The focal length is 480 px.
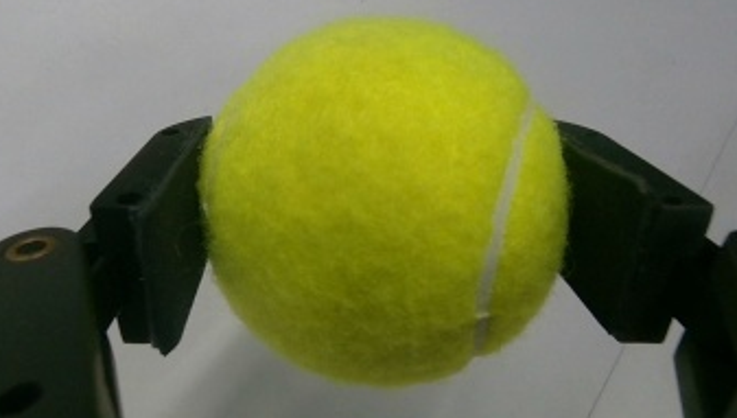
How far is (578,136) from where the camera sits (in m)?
0.103

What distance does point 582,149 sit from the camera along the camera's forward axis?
9.6 cm

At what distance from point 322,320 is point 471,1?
0.749ft

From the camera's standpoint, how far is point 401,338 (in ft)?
0.266

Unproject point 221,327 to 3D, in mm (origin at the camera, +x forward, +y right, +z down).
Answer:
(163, -51, 41)

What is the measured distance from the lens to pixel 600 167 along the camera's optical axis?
0.090 meters

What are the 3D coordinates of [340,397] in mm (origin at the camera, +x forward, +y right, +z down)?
(163, -10, 64)

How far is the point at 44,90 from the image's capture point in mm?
181

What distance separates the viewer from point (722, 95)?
268 millimetres

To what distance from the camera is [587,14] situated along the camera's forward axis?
27.2 centimetres

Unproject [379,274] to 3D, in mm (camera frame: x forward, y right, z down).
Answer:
(76, 2, 10)

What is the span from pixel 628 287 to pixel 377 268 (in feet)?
0.147

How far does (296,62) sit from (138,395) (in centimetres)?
12.4

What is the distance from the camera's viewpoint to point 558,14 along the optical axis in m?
0.267

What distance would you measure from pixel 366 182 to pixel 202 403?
0.382ft

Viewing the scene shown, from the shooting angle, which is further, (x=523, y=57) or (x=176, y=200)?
(x=523, y=57)

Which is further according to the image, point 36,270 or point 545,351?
point 545,351

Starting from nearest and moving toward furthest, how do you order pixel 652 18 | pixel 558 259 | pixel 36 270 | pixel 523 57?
1. pixel 36 270
2. pixel 558 259
3. pixel 523 57
4. pixel 652 18

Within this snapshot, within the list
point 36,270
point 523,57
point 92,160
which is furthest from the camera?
point 523,57

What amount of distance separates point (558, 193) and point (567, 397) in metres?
0.128

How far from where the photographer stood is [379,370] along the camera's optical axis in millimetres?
86

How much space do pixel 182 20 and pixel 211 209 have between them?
0.520ft
